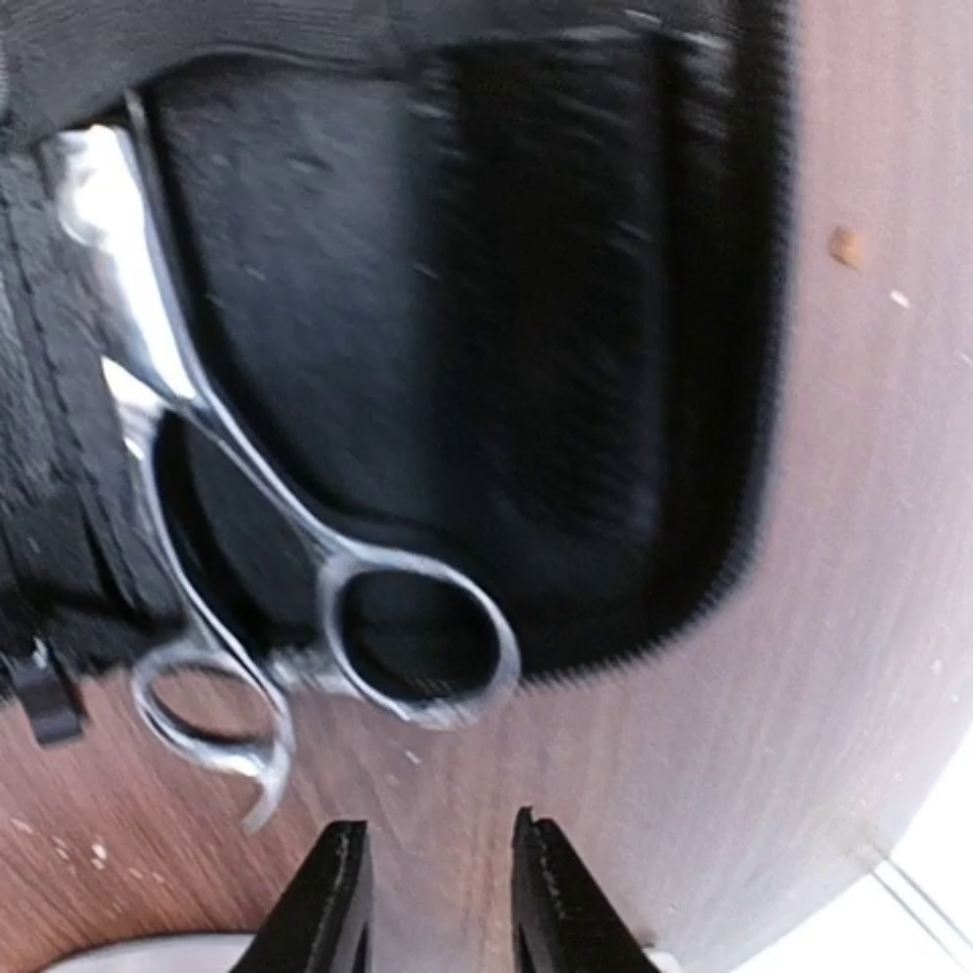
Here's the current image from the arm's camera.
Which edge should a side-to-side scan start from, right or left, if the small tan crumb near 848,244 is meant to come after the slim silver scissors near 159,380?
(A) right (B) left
B
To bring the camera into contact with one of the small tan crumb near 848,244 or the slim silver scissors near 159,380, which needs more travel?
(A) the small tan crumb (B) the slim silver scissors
A
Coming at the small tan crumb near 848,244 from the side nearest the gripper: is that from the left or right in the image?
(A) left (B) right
A
